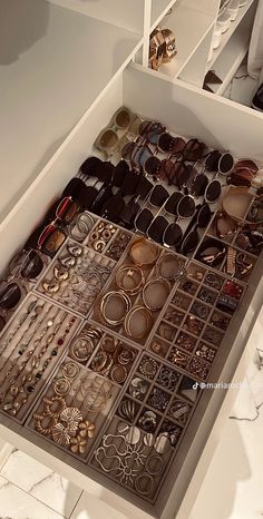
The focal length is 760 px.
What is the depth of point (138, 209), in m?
1.675
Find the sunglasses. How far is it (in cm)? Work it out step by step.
Position in the image: (57, 226)
Edge pixels: (44, 252), (72, 201)
Size in pixels = √((72 - 44)² + (252 - 201)²) = 58 px
Actual size ≈ 12.6 cm
Depth = focal length · actual size / size in pixels = 760 · 12.6 / 58 = 165.1 cm
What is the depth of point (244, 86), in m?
2.156
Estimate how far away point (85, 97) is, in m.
1.359
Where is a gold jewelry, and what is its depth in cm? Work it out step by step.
Position in the image: (138, 322)
Edge pixels: (134, 338), (142, 306)
Size in pixels = √((142 - 134)² + (338 - 306)²) = 33 px
Actual size ≈ 6.7 cm
Depth = focal length · actual size / size in pixels = 760 · 6.7 / 33 = 154.3 cm
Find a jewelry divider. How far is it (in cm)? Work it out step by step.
Position in the image: (149, 436)
Edge pixels: (129, 489), (165, 361)
Size in pixels = √((165 - 129)² + (489 - 361)²) = 133 px
Actual size ≈ 26.5 cm
Depth = focal length · actual size / size in pixels = 760 · 26.5 / 133 = 151.4 cm
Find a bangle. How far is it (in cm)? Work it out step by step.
Position in the image: (115, 307)
Edge pixels: (110, 323), (119, 292)
Size in pixels = √((119 - 110)² + (323 - 292)²) = 32 px
Actual size ≈ 6.8 cm
Depth = focal length · actual size / size in pixels = 760 · 6.8 / 32 = 161.5 cm
